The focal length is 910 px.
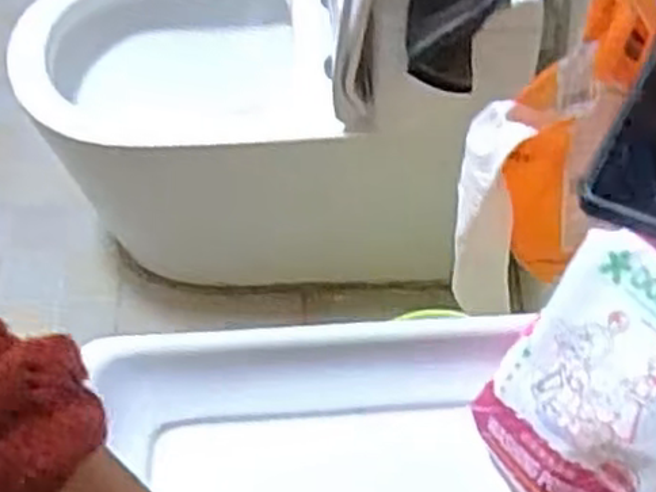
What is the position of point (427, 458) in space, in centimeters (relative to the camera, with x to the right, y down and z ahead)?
(7.6, 16.1, 68.0)

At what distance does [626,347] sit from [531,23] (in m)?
0.574

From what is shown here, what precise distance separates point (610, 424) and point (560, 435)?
3.8cm

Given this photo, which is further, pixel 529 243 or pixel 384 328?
pixel 529 243

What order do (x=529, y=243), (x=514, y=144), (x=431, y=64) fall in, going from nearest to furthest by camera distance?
(x=514, y=144), (x=529, y=243), (x=431, y=64)

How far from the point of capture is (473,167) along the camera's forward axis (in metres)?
0.829

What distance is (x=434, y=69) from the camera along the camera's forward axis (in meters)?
1.068

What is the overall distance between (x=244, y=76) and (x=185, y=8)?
0.126 metres

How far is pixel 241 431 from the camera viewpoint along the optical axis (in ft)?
2.261

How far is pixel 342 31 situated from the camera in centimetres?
111.3

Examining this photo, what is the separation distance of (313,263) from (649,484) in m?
0.928

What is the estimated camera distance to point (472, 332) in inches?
26.92

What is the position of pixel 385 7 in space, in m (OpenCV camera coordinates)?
(0.066, -0.261, 1.028)

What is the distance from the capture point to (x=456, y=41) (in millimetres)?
1042

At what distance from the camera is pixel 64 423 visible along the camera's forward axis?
0.365m

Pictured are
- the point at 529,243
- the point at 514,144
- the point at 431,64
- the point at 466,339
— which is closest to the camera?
the point at 466,339

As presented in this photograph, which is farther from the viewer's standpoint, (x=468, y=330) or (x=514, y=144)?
(x=514, y=144)

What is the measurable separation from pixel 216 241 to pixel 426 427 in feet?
2.665

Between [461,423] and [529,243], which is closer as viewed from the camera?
[461,423]

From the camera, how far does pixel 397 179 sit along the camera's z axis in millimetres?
1249

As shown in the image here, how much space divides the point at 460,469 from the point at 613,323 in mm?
175

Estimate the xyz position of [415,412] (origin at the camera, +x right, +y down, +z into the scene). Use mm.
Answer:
(67, 128, 691)

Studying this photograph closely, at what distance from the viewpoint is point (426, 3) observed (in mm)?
1022
